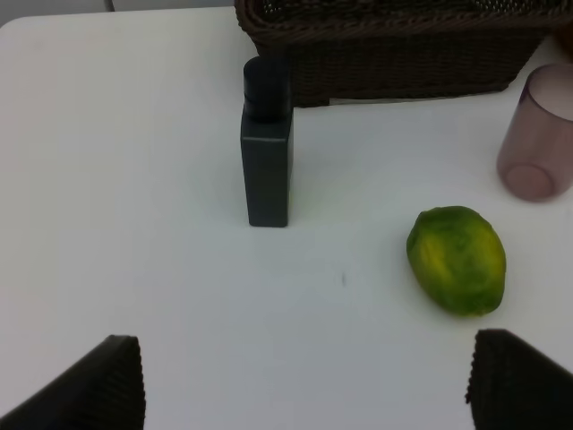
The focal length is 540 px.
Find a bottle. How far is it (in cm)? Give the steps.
Location: (266, 148)
Edges: (240, 141), (292, 141)
Apparent size = 292 - 240 = 52 px
Actual size ≈ 3.5 cm
Distance from the camera = focal length · actual size / apparent size = 540 · 3.5 / 52 = 36.3 cm
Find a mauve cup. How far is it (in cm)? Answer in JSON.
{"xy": [537, 134], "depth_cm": 41.7}
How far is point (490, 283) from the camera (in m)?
0.373
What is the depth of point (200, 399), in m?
0.368
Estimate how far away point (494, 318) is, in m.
0.402
